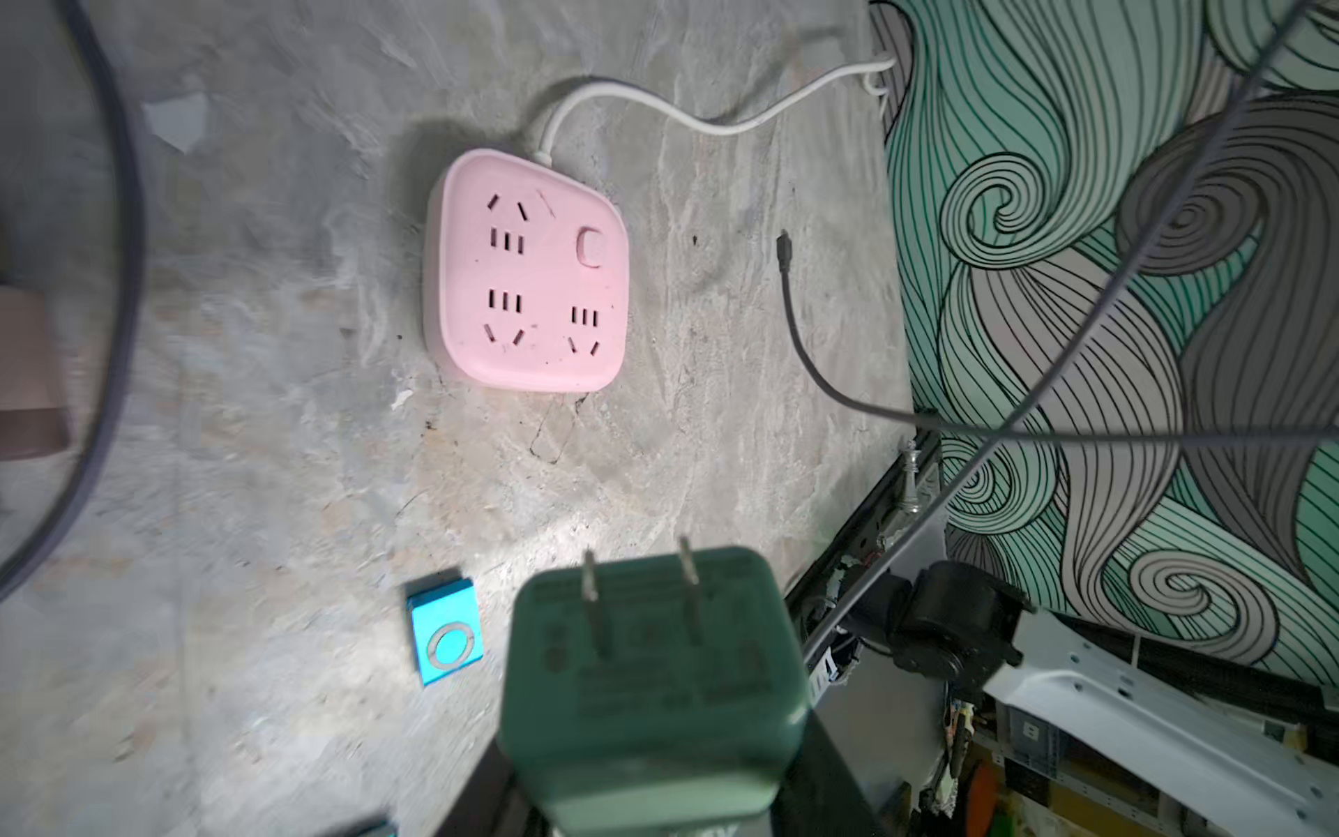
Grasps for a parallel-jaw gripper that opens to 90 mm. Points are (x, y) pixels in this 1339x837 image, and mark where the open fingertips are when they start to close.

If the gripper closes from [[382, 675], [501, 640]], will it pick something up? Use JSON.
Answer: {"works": true}

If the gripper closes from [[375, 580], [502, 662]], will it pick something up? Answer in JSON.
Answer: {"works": true}

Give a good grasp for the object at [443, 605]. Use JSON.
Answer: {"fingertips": [[385, 648], [494, 606]]}

